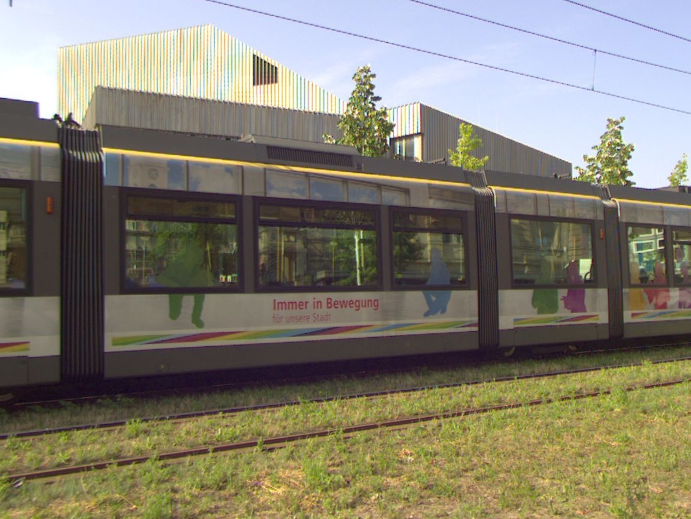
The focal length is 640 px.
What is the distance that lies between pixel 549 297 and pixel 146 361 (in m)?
7.39

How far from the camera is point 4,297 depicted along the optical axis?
7.03 metres

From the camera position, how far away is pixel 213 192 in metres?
8.48

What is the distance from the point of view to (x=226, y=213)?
10.3 m

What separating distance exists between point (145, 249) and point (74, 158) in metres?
1.32

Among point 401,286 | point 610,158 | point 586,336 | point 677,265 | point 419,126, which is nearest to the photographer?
point 401,286

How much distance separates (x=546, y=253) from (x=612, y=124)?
11.0m

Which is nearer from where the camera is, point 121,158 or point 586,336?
point 121,158

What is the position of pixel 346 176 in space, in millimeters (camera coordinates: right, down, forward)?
(1, -1201, 9587)

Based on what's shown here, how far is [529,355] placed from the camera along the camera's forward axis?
11319 millimetres

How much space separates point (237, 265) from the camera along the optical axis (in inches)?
340

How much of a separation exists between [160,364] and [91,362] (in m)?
0.85

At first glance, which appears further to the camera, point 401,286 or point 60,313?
point 401,286

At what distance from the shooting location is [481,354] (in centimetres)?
1143

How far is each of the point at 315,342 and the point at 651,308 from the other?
8079 mm

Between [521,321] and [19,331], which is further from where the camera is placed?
[521,321]

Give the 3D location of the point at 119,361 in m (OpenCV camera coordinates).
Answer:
(-2.73, 1.18, 7.64)

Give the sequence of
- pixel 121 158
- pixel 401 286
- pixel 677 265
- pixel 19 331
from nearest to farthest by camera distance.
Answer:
pixel 19 331 → pixel 121 158 → pixel 401 286 → pixel 677 265

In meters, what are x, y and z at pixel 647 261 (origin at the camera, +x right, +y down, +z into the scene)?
(6.29, 0.03, 13.51)

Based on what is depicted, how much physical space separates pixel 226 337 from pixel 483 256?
4821mm

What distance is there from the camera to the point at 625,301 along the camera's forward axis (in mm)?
13075

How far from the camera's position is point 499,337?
439 inches

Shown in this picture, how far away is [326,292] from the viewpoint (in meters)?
9.28
